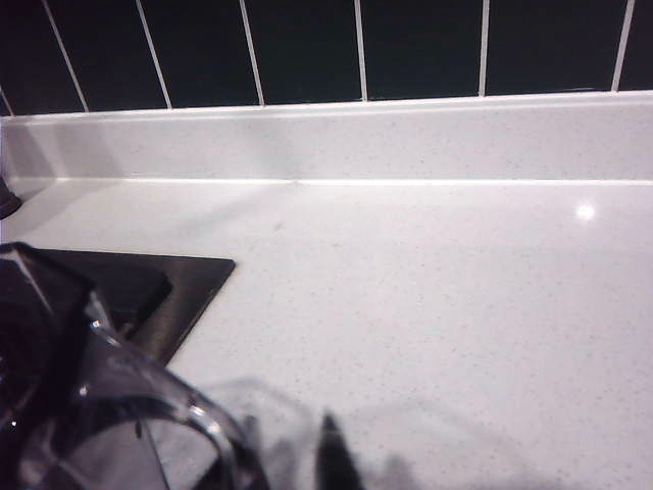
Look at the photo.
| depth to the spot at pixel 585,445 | 15cm. |
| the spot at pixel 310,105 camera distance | 33cm. |
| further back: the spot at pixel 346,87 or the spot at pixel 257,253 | The spot at pixel 346,87. |
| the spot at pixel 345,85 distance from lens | 32cm. |
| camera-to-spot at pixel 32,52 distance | 37cm. |
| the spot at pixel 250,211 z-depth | 33cm. |
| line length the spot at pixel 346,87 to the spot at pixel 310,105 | 3cm. |
